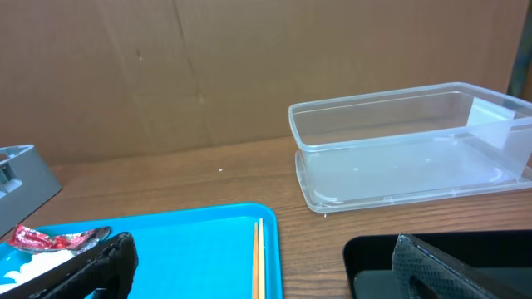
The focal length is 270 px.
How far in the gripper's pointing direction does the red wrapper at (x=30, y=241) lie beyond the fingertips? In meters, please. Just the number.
0.21
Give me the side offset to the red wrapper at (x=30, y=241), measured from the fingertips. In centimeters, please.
left: 32
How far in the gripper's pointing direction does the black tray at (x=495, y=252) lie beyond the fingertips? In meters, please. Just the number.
0.12
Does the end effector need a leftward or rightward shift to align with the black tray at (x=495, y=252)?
right
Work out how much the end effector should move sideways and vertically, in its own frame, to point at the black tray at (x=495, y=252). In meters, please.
right: 0.22, down: 0.13
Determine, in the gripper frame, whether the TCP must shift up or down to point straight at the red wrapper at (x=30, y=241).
down
